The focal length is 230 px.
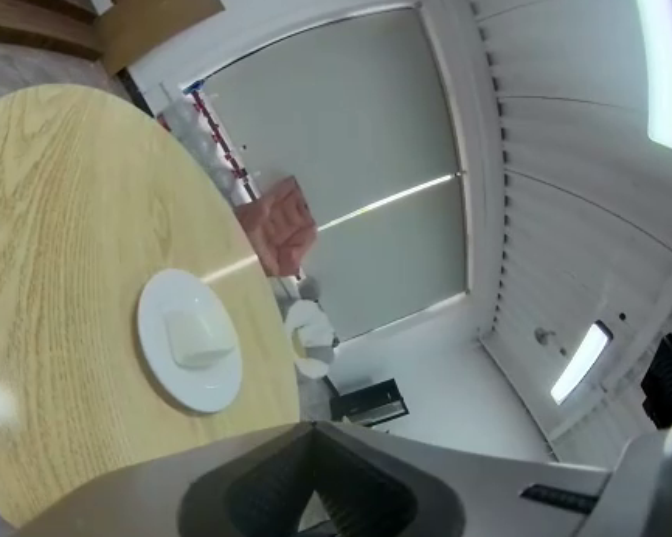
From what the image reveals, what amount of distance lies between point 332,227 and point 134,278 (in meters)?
2.149

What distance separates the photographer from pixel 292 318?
6.728 feet

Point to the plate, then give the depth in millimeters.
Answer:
(204, 388), 178 millimeters

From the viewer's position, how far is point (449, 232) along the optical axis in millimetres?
2523

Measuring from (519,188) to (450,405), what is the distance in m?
2.653

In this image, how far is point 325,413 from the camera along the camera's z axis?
2488mm

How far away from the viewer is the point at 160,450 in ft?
0.336

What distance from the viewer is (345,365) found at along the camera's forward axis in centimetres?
299.8

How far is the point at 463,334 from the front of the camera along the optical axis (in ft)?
10.307

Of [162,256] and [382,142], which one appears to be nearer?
[162,256]

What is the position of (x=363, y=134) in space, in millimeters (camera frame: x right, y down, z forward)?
(249, -1155, 1935)

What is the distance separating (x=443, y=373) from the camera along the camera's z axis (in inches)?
118.33

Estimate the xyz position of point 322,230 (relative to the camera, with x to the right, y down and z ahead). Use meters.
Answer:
(-0.131, -0.365, 2.249)

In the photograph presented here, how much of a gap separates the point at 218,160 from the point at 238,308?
1641 mm

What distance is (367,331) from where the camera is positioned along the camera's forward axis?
9.844 feet

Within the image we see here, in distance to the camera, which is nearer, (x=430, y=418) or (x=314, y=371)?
(x=314, y=371)

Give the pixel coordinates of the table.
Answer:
[22,238]

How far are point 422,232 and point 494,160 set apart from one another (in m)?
0.988

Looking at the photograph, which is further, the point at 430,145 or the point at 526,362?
the point at 526,362
